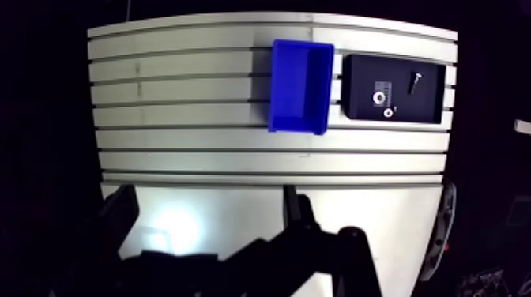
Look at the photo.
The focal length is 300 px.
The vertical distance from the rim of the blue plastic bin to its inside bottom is 71 mm.
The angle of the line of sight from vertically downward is 15°.
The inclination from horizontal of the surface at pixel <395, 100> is 1°.
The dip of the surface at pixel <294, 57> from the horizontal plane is 2°.
